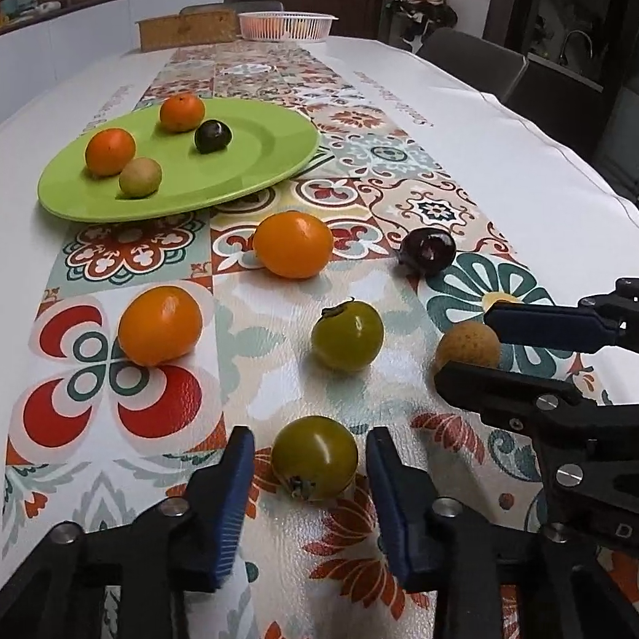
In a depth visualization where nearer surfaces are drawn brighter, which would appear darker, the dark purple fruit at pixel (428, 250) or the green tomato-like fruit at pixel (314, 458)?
the dark purple fruit
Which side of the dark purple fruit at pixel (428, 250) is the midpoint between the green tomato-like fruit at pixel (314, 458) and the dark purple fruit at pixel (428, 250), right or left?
left
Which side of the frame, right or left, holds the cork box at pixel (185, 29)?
left
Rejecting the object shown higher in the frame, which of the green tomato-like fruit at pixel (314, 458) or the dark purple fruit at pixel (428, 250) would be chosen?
the green tomato-like fruit
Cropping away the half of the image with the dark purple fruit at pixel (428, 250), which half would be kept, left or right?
left
